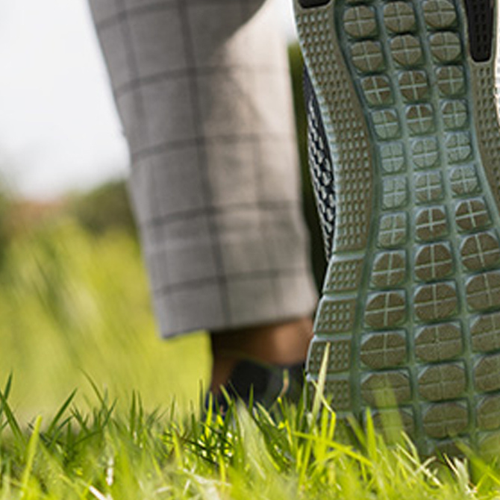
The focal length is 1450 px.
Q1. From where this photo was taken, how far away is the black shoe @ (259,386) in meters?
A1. 1.028 m

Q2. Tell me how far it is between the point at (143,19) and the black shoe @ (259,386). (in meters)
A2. 0.274 m

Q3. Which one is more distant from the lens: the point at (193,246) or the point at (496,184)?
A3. The point at (193,246)

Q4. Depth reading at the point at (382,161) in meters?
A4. 0.831 m

